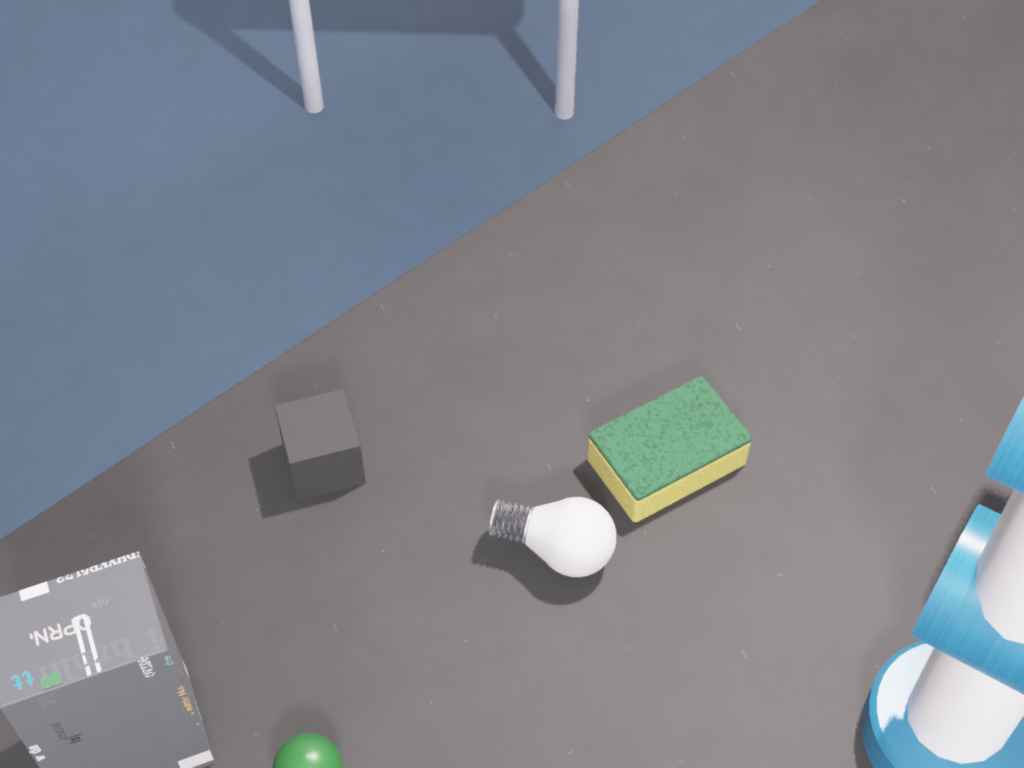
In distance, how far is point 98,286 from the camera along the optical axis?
2.17 meters

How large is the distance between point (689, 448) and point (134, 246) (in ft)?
4.40

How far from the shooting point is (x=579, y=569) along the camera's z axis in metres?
1.02

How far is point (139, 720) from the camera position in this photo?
89.0 cm

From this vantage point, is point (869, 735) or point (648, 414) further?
point (648, 414)

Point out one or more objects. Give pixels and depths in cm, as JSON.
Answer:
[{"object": "sponge", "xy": [668, 448], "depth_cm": 106.5}]

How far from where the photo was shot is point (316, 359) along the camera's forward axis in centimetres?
115.2

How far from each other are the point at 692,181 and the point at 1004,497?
13.97 inches

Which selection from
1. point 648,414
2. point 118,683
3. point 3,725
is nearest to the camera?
point 118,683

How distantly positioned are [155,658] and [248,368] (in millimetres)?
1269

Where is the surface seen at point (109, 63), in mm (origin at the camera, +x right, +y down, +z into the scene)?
(-625, -498, 2422)

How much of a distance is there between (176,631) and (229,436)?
0.505 ft

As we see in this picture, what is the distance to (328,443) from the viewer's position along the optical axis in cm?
105.1

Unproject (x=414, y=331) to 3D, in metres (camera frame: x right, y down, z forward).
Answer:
(-0.073, -0.039, 1.166)

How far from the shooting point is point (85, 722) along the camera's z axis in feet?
2.85

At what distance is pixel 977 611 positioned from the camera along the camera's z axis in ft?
2.65

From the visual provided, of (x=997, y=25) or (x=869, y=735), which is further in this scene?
(x=997, y=25)

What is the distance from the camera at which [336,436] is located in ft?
3.46
